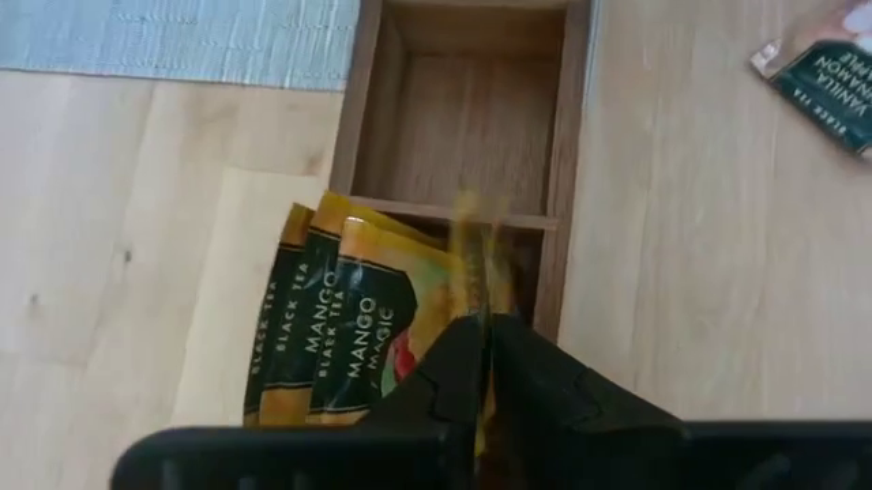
Question: Under 0.6 inches from my fingertips to the orange tea sachet at (x=472, y=252)?
Answer: No

